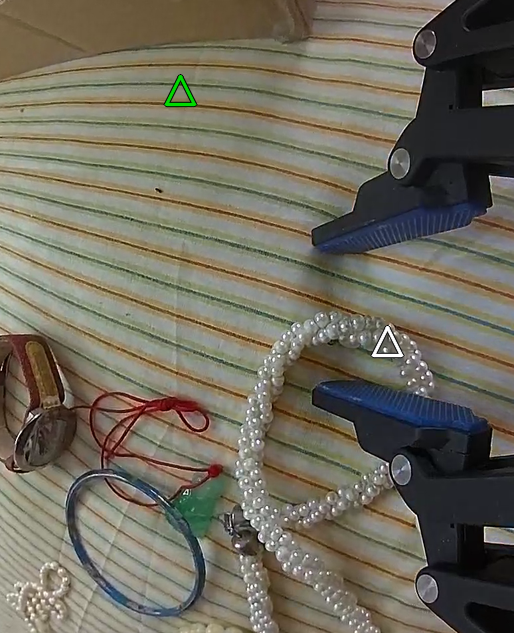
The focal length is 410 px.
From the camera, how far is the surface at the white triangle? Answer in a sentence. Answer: The scene depth at the surface at the white triangle is 4.4 in.
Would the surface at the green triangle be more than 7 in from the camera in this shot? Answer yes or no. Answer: no
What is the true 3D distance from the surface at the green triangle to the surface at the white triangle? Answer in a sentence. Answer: The actual distance between the surface at the green triangle and the surface at the white triangle is close to 4.5 in.
